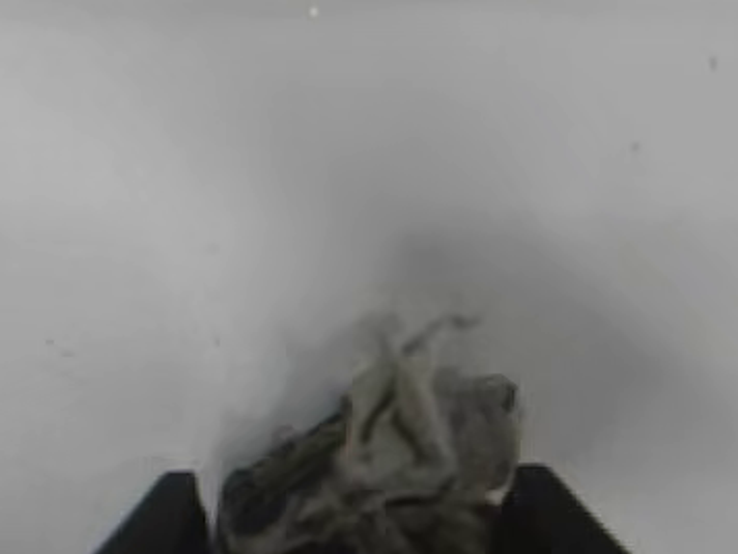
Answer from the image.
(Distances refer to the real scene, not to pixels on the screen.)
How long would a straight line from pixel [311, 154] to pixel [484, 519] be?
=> Around 0.049 meters.
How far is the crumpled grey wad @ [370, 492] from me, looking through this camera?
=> Around 0.115 meters.
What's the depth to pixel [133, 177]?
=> 0.127 meters or so.
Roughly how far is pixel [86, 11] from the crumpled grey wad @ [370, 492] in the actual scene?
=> About 0.067 meters apart.
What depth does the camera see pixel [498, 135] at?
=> The camera is 0.128 meters from pixel [498, 135].
